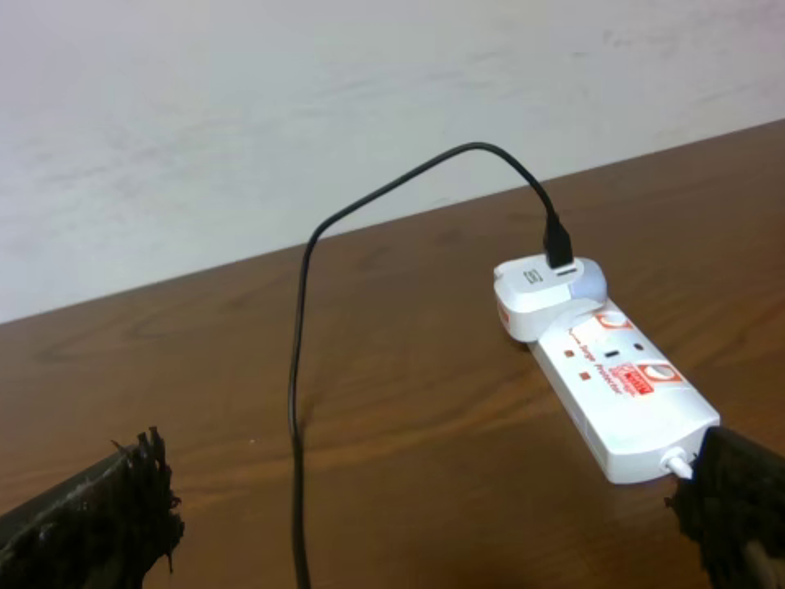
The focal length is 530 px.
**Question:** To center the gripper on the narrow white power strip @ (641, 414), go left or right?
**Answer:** Right.

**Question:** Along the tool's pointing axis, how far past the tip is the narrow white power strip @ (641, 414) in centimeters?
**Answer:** 15.3 cm.

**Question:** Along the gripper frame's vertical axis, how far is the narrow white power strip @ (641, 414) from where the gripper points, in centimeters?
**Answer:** Down 10.1 cm.

